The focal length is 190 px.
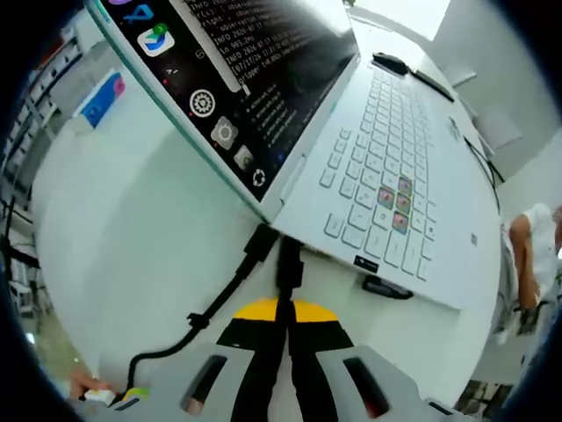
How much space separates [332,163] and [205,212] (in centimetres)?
10.9

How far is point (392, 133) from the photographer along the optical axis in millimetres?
164

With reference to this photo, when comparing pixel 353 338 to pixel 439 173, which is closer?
pixel 353 338

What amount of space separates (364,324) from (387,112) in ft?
0.740

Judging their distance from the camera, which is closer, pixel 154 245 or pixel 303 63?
pixel 303 63

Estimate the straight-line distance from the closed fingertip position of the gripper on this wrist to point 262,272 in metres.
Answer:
0.031

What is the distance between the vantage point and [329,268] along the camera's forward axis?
134mm

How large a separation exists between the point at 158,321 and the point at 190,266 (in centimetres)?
5.9

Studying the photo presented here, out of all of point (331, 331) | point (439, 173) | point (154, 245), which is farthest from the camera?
point (439, 173)

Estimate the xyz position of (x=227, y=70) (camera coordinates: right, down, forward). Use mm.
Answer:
(-26, -63, 63)

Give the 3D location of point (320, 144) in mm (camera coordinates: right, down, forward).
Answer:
(29, -57, 147)

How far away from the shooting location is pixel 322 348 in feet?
0.203

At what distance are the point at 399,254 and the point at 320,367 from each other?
0.341 feet

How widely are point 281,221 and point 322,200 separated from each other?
1.32 inches

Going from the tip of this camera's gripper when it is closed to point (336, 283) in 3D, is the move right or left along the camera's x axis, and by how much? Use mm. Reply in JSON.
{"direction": "right", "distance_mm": 27}

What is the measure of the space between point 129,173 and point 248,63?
0.180m

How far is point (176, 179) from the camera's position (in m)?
0.151

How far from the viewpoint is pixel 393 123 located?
0.171 m

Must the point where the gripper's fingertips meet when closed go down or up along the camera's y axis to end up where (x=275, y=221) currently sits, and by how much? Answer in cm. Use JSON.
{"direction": "up", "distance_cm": 4.9}

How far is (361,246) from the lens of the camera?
11.9 centimetres

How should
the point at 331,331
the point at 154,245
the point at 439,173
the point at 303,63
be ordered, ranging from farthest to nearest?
the point at 439,173 > the point at 154,245 > the point at 303,63 > the point at 331,331

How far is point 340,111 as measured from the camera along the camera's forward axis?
167mm

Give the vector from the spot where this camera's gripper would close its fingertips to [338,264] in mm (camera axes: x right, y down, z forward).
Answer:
(29, -15, 8)

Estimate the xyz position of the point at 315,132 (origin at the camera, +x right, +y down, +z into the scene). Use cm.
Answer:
(2.4, -6.5, 14.1)

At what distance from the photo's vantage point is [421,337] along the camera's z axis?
11.2 centimetres

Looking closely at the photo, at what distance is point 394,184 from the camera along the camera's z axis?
0.459 ft

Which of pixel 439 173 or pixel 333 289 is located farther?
pixel 439 173
